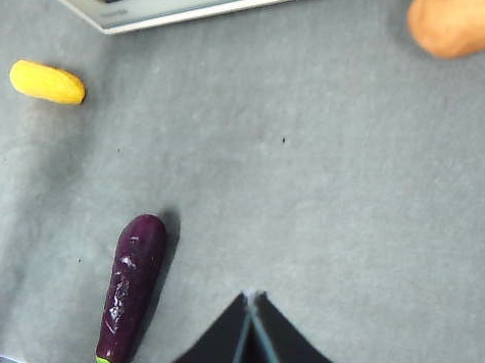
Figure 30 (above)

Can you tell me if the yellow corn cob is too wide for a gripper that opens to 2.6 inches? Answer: no
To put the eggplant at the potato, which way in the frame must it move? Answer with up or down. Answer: up
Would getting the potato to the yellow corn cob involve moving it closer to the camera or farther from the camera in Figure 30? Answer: farther
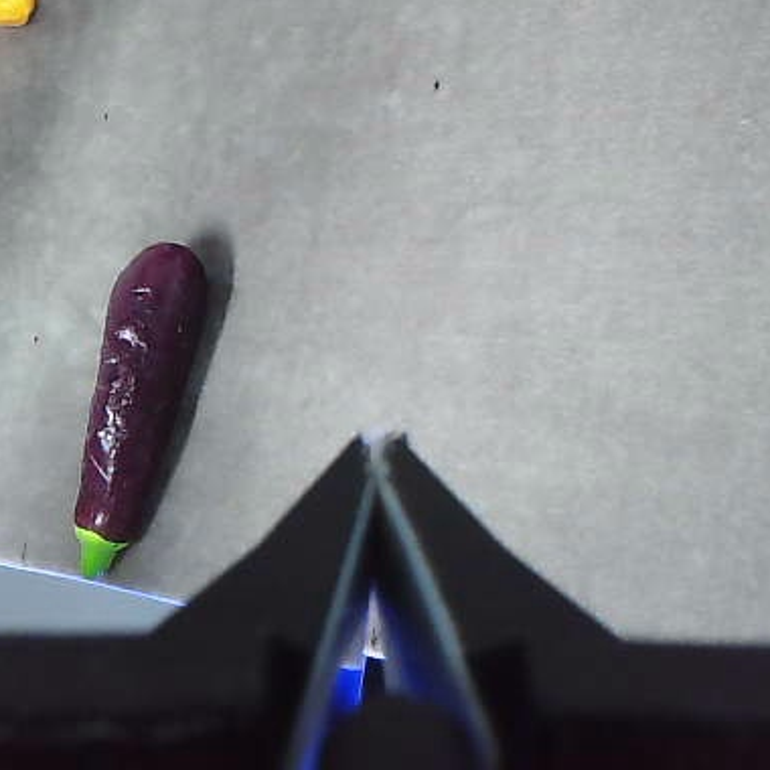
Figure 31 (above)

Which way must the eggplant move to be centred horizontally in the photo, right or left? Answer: right
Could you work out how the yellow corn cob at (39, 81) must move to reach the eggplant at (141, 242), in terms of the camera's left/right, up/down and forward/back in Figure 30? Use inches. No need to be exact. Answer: right: 6 inches / down: 8 inches / back: 5 inches
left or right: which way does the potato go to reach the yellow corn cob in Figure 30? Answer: left
